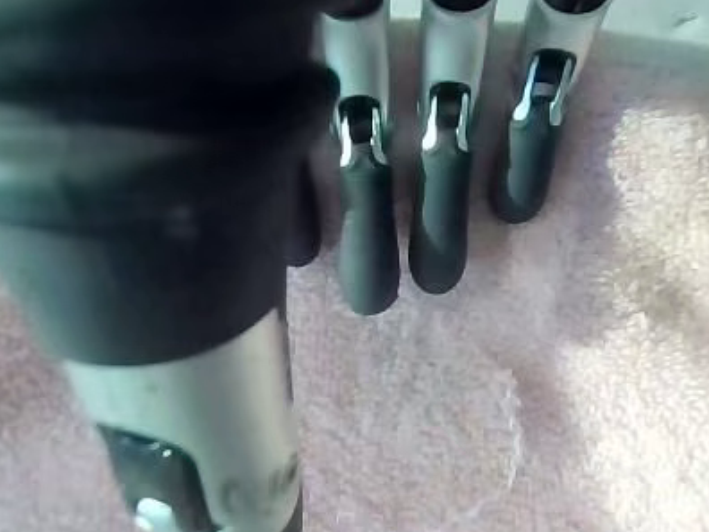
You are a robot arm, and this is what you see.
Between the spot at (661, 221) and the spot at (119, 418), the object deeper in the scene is the spot at (661, 221).
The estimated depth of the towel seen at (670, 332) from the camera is 15 cm.
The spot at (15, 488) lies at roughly 15 cm from the camera.
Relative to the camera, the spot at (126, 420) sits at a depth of 6 cm.
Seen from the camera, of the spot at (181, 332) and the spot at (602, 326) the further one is the spot at (602, 326).
